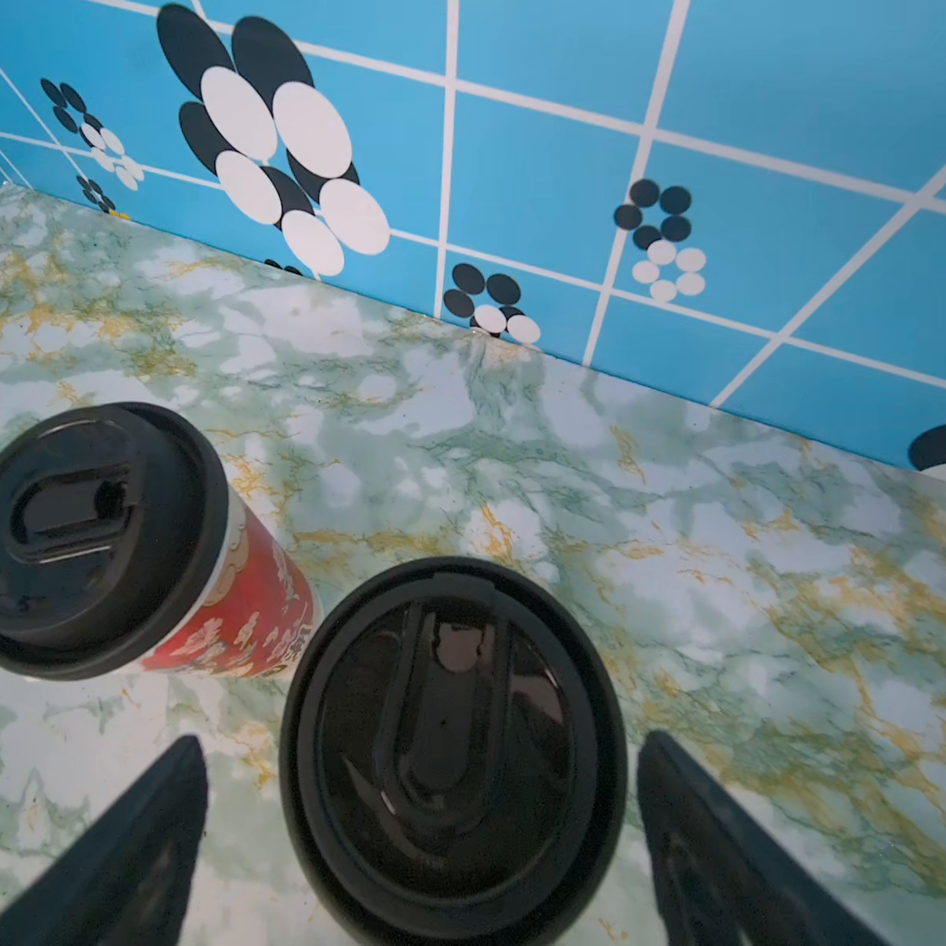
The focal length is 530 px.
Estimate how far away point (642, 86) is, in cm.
22.7
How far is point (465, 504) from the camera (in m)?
0.342
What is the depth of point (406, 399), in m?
0.381
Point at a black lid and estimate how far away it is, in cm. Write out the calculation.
Location: (452, 731)
Edges: (281, 750), (626, 750)
Size in the image = 626 - 281 = 345 px
Real size ~ 8.6 cm
Distance = focal length * real size / size in the image = 530 * 8.6 / 345 = 13.2 cm
